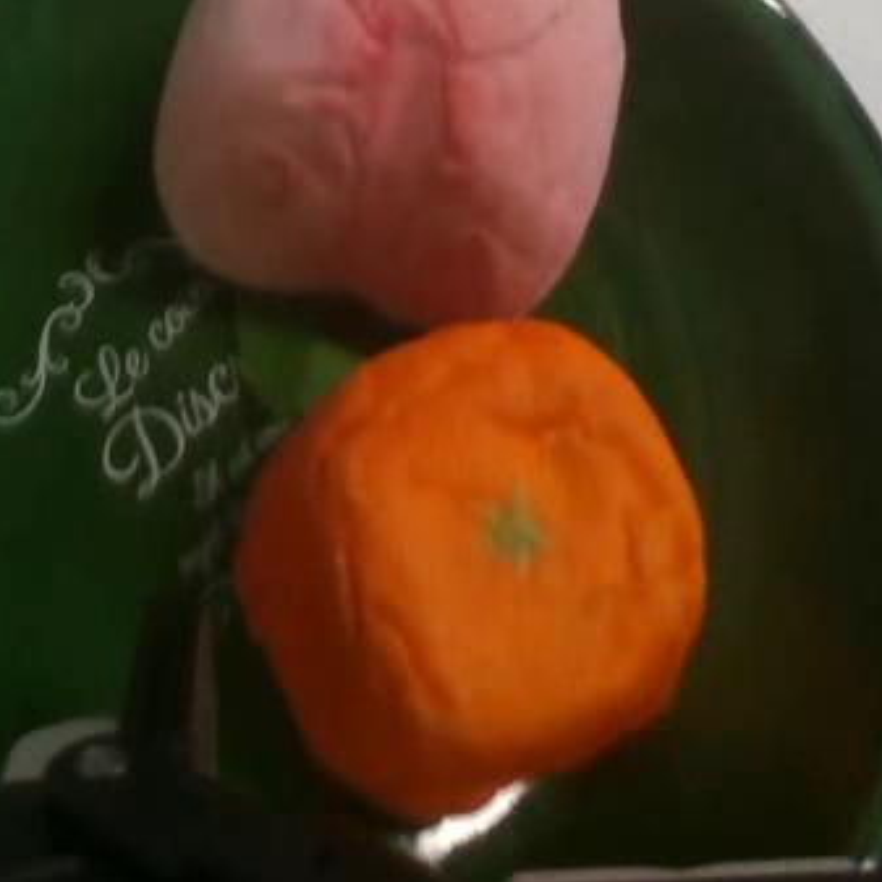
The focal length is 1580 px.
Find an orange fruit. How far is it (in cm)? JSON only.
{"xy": [467, 564], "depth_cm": 19.4}
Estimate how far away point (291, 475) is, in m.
0.209
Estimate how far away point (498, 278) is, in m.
0.225
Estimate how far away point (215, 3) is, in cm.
22.0
